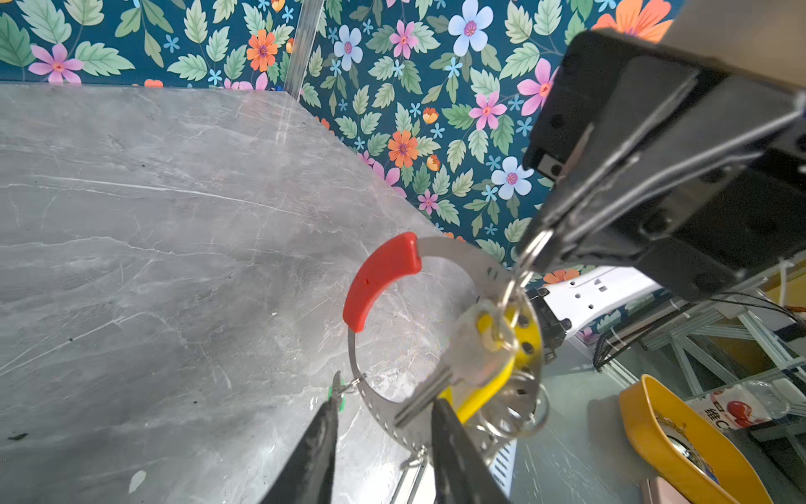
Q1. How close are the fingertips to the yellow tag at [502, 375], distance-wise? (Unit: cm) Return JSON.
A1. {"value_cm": 4.1}

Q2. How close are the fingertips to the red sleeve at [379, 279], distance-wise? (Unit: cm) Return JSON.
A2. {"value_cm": 5.4}

